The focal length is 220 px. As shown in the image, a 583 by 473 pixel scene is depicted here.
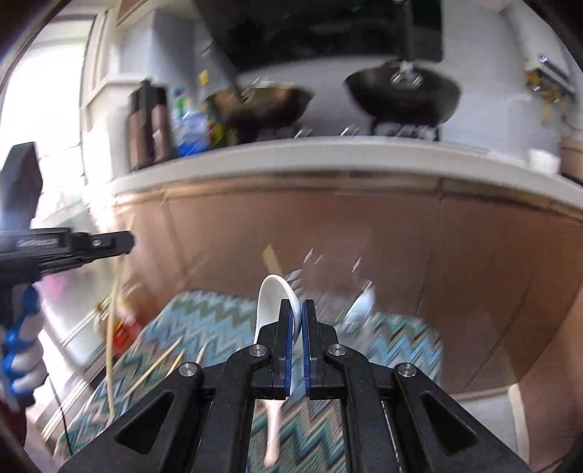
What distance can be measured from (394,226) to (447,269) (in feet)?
0.468

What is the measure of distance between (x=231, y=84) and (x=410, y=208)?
44.6 cm

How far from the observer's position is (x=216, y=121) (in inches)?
22.30

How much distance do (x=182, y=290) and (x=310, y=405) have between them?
48.4 cm

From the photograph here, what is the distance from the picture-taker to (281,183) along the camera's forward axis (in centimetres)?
36.4

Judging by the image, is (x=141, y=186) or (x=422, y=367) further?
(x=141, y=186)

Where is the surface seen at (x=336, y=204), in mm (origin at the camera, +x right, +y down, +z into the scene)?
(65, -70, 356)

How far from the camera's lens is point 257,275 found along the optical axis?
0.475m

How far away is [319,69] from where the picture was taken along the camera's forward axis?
2.264 feet

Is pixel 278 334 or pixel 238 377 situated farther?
pixel 278 334

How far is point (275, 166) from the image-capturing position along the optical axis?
1.140 feet

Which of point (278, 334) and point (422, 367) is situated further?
point (422, 367)

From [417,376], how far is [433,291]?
39.0 centimetres

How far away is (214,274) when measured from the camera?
0.512 metres

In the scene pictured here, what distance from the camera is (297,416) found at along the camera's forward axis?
25.9cm

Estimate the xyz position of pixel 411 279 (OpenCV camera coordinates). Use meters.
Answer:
(0.214, 0.058, 0.379)

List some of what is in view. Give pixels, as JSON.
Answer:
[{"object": "white spoon", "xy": [272, 302]}]

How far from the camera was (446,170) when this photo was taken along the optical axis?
0.890ft
